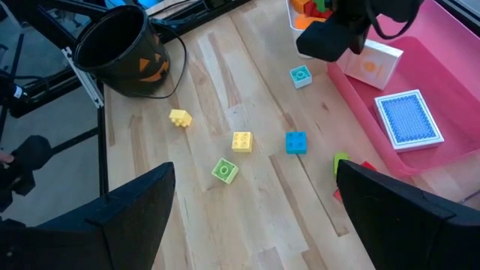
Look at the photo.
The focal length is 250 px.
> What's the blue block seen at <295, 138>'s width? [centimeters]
about 3.2 cm
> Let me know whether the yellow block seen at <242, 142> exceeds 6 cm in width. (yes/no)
no
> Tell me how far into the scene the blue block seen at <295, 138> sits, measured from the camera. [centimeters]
about 40.1 cm
